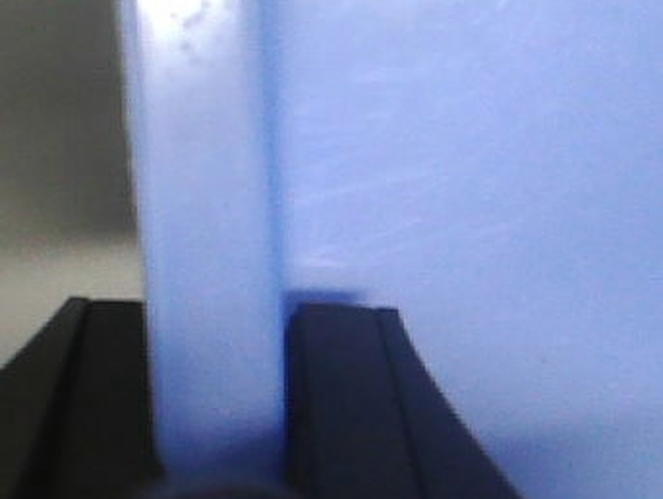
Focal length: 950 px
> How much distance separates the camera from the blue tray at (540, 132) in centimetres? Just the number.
13.3
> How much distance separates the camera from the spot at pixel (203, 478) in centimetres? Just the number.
9.2
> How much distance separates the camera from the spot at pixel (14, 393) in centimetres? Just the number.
8.8
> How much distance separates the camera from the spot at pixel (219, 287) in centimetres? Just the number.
8.8
